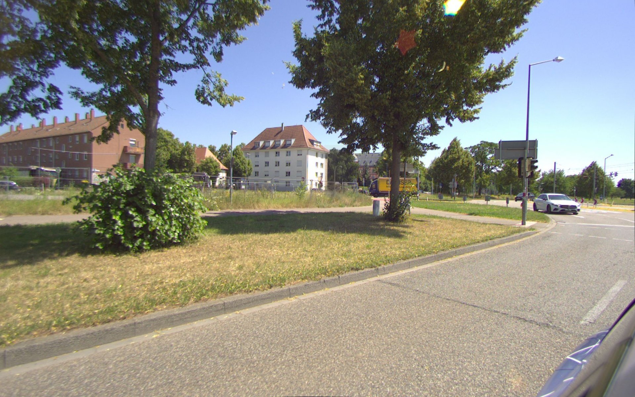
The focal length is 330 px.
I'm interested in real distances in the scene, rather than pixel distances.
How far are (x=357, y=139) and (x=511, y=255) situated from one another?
1002 cm

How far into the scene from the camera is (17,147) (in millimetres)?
66415

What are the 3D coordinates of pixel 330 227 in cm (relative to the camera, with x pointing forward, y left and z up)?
(1203, -64, -114)

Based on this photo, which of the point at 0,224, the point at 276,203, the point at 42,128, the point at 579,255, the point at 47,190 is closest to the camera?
the point at 47,190

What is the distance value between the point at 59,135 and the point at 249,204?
1171cm

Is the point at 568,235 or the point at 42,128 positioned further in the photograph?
the point at 42,128

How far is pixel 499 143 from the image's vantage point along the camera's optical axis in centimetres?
2164

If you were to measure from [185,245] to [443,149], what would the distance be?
67965 millimetres

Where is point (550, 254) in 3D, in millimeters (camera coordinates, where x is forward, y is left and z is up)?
(8049, -5816, -1400)

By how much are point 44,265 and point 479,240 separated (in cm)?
991

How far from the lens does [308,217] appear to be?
15073 mm

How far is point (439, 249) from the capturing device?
7.67 m

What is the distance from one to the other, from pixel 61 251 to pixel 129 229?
4.21ft

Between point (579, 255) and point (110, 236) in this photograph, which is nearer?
point (110, 236)

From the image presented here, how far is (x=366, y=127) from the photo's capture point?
606 inches

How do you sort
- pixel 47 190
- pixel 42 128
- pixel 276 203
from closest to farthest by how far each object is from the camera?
pixel 47 190 < pixel 276 203 < pixel 42 128

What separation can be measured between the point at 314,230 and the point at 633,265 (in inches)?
303

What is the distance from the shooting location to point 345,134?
14.0 m

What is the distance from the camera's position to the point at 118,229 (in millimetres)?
6679

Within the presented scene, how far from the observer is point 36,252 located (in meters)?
6.45

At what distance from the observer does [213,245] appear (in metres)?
7.76

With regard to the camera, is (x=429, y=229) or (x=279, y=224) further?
(x=279, y=224)

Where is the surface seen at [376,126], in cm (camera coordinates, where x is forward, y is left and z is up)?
(1378, -266, 277)
